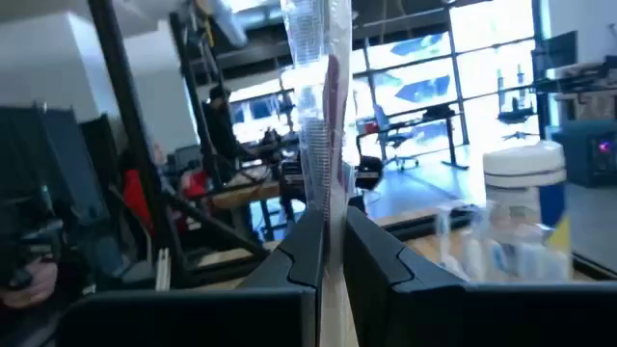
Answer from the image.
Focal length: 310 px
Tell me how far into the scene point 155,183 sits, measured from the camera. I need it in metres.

That's 0.672 m.

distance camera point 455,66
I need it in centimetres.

The camera is 444.6 cm from point 455,66.

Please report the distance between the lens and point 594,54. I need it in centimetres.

Point 594,54 sits about 320.1 cm away.

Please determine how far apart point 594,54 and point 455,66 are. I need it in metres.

Approximately 1.529 m.

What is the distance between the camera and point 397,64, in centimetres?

Estimated at 449.7 cm.

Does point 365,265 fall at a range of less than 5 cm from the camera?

Nope

